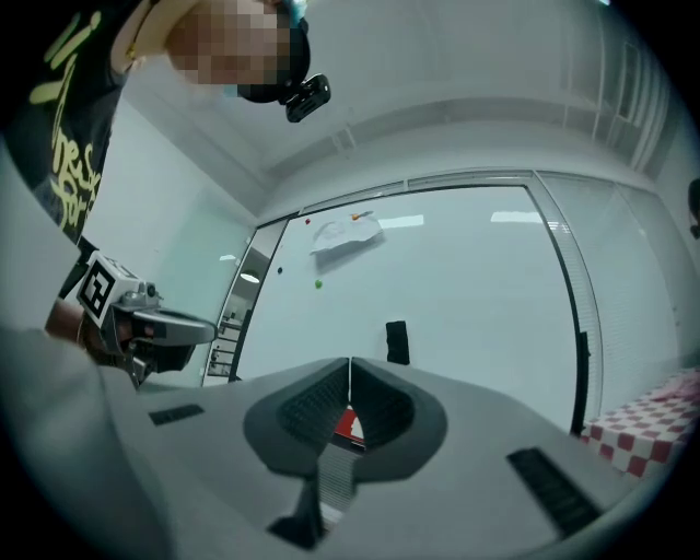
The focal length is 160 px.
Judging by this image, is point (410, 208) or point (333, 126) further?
point (333, 126)

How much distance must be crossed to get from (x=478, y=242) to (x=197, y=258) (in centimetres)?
224.3

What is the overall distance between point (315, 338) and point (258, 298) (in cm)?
38.6

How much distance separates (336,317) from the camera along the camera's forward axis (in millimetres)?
492

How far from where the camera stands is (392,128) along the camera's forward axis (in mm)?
1600

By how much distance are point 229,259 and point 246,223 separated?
1.923 ft

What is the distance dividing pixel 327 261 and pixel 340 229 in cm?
16.6

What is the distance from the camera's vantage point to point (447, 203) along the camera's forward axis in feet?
1.75

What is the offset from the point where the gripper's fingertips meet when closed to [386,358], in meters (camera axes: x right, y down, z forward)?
(0.103, 0.148, 0.273)

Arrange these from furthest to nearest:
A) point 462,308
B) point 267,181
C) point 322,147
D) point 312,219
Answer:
point 267,181
point 322,147
point 312,219
point 462,308

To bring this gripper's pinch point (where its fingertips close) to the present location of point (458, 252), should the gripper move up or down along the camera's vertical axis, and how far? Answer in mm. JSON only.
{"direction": "up", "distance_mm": 127}

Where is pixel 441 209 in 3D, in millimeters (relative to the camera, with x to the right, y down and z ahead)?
(341, -247, 534)

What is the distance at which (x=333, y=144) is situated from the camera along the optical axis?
1.79 meters

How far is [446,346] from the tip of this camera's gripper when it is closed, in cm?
35.2

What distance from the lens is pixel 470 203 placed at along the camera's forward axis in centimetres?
49.4

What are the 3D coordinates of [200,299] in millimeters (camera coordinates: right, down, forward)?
(-1545, 233, 1396)

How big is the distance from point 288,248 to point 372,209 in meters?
0.45

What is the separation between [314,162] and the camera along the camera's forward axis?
211.5 centimetres

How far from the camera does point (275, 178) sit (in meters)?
2.33

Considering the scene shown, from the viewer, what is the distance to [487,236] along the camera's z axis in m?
0.42

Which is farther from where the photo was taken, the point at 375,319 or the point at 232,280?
the point at 232,280

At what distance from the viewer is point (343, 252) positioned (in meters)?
0.61

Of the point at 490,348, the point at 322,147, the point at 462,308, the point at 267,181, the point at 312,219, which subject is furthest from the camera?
the point at 267,181

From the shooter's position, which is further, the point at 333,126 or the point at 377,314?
the point at 333,126

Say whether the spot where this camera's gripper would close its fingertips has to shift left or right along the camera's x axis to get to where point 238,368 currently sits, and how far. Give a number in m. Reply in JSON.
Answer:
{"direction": "left", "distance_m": 0.433}

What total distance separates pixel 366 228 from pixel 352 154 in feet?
6.24

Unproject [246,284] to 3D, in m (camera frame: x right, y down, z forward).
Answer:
(-1.231, 0.097, 1.834)
